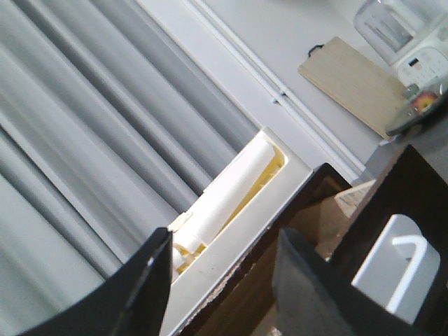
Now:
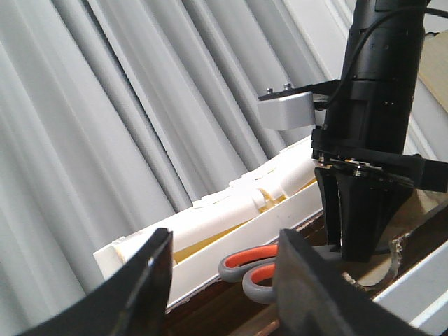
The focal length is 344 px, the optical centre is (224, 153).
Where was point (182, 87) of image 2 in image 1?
[90, 147]
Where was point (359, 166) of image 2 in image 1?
moved
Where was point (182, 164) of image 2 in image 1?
[107, 229]
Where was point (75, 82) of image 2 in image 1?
out of view
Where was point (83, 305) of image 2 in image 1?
on the gripper
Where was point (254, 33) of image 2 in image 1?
[156, 78]
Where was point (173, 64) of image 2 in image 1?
[74, 125]
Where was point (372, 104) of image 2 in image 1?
moved
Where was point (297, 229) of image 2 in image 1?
[223, 280]
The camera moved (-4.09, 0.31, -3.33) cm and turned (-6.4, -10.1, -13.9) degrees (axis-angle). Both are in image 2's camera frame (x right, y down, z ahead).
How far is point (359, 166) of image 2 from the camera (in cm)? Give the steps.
In image 1: it moved, so can't triangulate
Depth ≈ 23.9 cm
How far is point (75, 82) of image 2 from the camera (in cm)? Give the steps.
In image 1: out of view, so can't triangulate
Depth ≈ 85.7 cm
